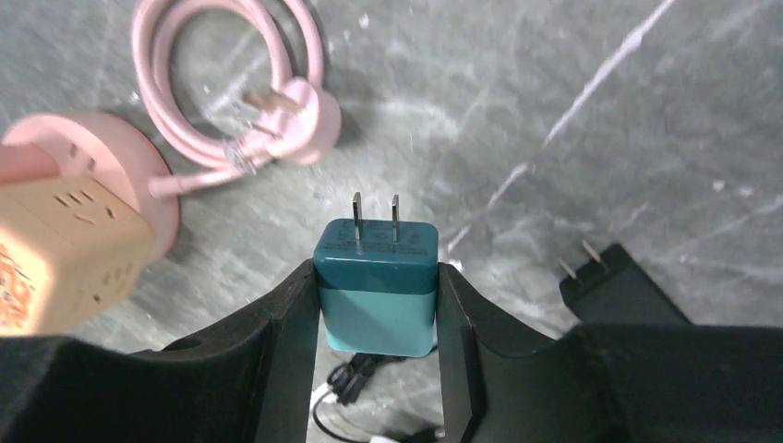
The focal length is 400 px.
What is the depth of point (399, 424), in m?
0.251
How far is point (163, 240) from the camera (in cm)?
23.5
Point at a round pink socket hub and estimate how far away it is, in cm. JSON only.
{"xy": [102, 156], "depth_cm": 21.0}
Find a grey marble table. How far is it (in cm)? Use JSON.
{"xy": [599, 111], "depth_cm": 17.5}
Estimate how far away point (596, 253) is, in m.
0.192
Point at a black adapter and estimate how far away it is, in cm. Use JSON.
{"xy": [613, 282], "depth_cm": 17.0}
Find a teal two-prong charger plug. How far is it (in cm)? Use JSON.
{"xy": [375, 294], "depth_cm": 13.1}
